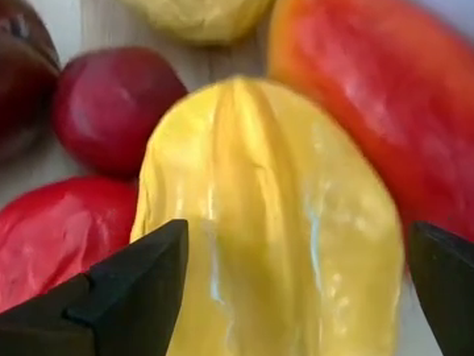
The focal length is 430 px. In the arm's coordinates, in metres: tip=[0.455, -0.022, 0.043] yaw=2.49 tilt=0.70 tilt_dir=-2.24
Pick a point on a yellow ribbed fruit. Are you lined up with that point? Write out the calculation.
Yellow ribbed fruit: pixel (265, 228)
Spot straight below the gripper: (299, 237)
Gap right in the image ~ -0.009 m
Gap up in the image ~ 0.001 m
Image right, in the arm's axes = (cos(yaw), sin(yaw)) = (cos(2.49), sin(2.49)) = (-0.795, 0.606)
Image up, in the arm's axes = (-sin(yaw), cos(yaw)) = (-0.606, -0.795)
Move = gap right * image right + gap up * image up = -0.009 * (-0.795, 0.606) + 0.001 * (-0.606, -0.795) = (0.007, -0.006) m
Goal = tip + move = (0.455, -0.022) + (0.007, -0.006) = (0.462, -0.028) m
Length of the move = sqrt(0.007**2 + (-0.006)**2) = 0.009 m
Lined up (within 0.02 m)? 0.009 < 0.02, so yes
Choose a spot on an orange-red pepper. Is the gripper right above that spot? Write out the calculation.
Orange-red pepper: pixel (403, 110)
Spot straight below the gripper: (299, 237)
Gap right in the image ~ 0.031 m
Gap up in the image ~ 0.037 m
Image right, in the arm's axes = (cos(yaw), sin(yaw)) = (cos(2.49), sin(2.49)) = (-0.795, 0.606)
Image up, in the arm's axes = (-sin(yaw), cos(yaw)) = (-0.606, -0.795)
Move = gap right * image right + gap up * image up = 0.031 * (-0.795, 0.606) + 0.037 * (-0.606, -0.795) = (-0.047, -0.011) m
Goal = tip + move = (0.455, -0.022) + (-0.047, -0.011) = (0.408, -0.033) m
Length of the move = sqrt((-0.047)**2 + (-0.011)**2) = 0.048 m
Lined up (within 0.02 m)? 0.048 >= 0.02, so no
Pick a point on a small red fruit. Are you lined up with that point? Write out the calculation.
Small red fruit: pixel (112, 103)
Spot straight below the gripper: (299, 237)
Gap right in the image ~ -0.056 m
Gap up in the image ~ 0.042 m
Image right, in the arm's axes = (cos(yaw), sin(yaw)) = (cos(2.49), sin(2.49)) = (-0.795, 0.606)
Image up, in the arm's axes = (-sin(yaw), cos(yaw)) = (-0.606, -0.795)
Move = gap right * image right + gap up * image up = -0.056 * (-0.795, 0.606) + 0.042 * (-0.606, -0.795) = (0.019, -0.067) m
Goal = tip + move = (0.455, -0.022) + (0.019, -0.067) = (0.474, -0.089) m
Length of the move = sqrt(0.019**2 + (-0.067)**2) = 0.070 m
Lined up (within 0.02 m)? 0.070 >= 0.02, so no
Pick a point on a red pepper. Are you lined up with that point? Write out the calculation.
Red pepper: pixel (21, 253)
Spot straight below the gripper: (299, 237)
Gap right in the image ~ -0.073 m
Gap up in the image ~ -0.004 m
Image right, in the arm's axes = (cos(yaw), sin(yaw)) = (cos(2.49), sin(2.49)) = (-0.795, 0.606)
Image up, in the arm's axes = (-sin(yaw), cos(yaw)) = (-0.606, -0.795)
Move = gap right * image right + gap up * image up = -0.073 * (-0.795, 0.606) + (-0.004) * (-0.606, -0.795) = (0.060, -0.041) m
Goal = tip + move = (0.455, -0.022) + (0.060, -0.041) = (0.515, -0.063) m
Length of the move = sqrt(0.060**2 + (-0.041)**2) = 0.073 m
Lined up (within 0.02 m)? 0.073 >= 0.02, so no
